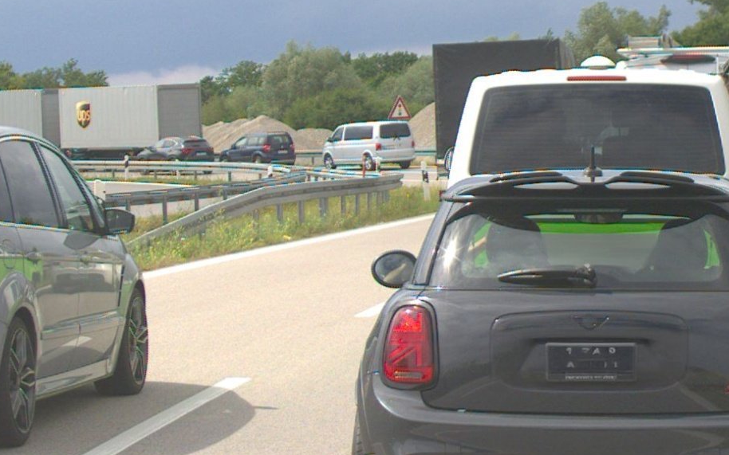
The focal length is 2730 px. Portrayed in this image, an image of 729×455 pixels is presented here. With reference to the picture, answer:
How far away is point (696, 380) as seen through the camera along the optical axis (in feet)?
30.7

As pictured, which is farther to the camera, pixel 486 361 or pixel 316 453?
pixel 316 453

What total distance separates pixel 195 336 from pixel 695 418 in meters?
12.0

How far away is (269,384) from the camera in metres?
17.3

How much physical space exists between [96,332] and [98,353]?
4.6 inches

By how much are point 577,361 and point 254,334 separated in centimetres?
1230

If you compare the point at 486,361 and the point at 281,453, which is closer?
the point at 486,361

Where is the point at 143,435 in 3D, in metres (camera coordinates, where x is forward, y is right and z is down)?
(14.15, -1.14, 1.07)

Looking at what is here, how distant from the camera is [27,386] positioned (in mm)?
13366

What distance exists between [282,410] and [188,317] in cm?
820

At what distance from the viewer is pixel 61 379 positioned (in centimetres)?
1421

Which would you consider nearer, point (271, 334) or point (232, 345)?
point (232, 345)

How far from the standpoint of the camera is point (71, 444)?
13922mm

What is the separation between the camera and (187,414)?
50.0ft

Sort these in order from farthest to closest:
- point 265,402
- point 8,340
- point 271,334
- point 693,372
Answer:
point 271,334 > point 265,402 > point 8,340 > point 693,372

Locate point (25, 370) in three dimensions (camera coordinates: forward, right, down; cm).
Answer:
(1335, -166, 69)

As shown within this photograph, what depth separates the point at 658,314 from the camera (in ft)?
30.8

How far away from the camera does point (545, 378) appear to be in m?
9.40

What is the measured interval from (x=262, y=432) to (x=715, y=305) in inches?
211

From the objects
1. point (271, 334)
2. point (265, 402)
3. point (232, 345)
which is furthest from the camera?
point (271, 334)

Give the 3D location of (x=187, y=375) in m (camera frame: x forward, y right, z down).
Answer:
(17.92, -1.16, 0.97)

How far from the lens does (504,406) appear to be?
31.0 ft

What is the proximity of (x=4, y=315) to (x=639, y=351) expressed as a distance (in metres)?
4.36
